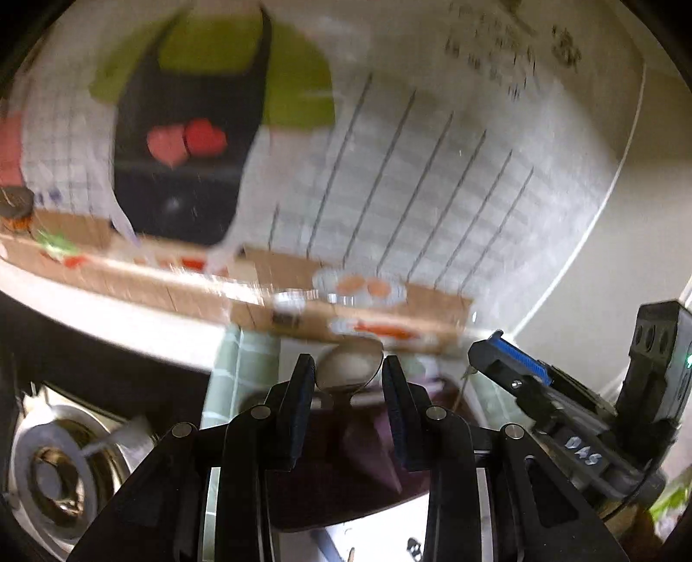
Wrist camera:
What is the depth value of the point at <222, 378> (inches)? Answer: Approximately 9.6 inches.
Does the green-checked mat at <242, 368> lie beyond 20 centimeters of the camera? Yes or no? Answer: Yes.
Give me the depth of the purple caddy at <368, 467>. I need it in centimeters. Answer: Approximately 22.5 centimeters.
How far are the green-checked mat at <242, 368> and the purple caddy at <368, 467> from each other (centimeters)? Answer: Approximately 17.1 centimeters.
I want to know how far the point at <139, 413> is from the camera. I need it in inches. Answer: Approximately 7.0 inches.
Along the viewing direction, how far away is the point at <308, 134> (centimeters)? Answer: Approximately 19.6 centimeters.
